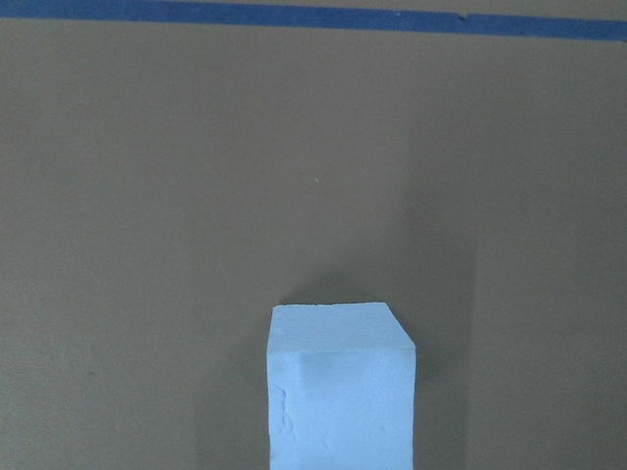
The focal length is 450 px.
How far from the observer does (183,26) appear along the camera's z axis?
0.187 metres

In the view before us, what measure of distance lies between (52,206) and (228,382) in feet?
0.367

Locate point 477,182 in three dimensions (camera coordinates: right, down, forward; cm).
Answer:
(7.1, -2.4, 19.7)

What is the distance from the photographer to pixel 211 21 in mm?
186

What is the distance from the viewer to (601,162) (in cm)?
19.5

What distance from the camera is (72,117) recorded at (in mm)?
194

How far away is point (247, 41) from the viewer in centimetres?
18.8

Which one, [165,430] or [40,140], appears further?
[165,430]

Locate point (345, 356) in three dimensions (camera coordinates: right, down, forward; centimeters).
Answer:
(1.0, 3.8, 14.5)

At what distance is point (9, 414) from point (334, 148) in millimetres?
200

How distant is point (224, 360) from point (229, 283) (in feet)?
0.122

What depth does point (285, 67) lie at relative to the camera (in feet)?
0.621

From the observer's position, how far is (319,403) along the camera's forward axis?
14.6 centimetres

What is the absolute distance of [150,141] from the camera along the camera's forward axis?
195mm

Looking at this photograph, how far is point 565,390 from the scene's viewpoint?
212mm

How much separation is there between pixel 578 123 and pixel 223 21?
0.507 ft

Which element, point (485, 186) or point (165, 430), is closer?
point (485, 186)

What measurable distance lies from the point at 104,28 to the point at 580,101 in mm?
201

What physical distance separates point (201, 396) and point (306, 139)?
12.8cm

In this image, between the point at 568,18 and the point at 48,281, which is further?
the point at 48,281

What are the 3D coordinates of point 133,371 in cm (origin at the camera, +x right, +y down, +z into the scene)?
(-8.4, 6.3, 21.3)
